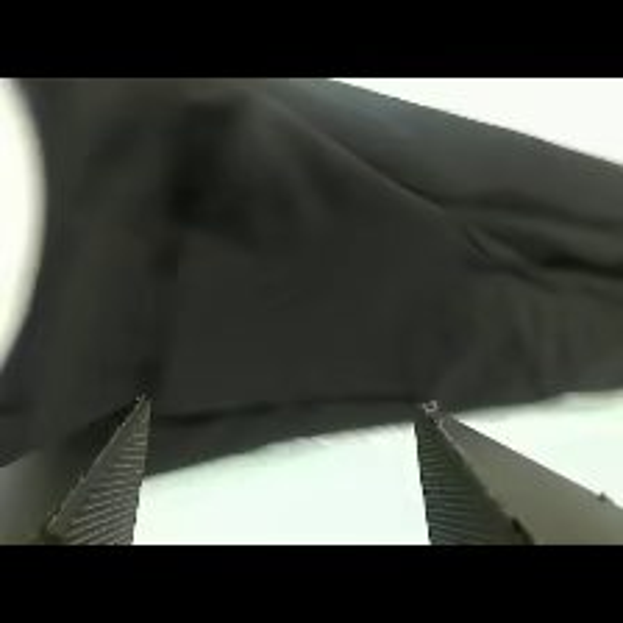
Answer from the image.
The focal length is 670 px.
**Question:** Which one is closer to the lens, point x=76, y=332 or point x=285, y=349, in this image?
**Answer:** Point x=76, y=332 is the nearer one.

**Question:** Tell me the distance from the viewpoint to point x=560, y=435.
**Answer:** About 47.5 cm.

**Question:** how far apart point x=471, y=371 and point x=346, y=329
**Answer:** Roughly 10.0 cm in a straight line.

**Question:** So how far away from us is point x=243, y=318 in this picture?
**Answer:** 33.0 cm.

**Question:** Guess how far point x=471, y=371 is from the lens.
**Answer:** About 41.4 cm.

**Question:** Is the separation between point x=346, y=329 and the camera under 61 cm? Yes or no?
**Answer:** yes

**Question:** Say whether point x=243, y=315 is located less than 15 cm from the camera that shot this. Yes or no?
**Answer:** no

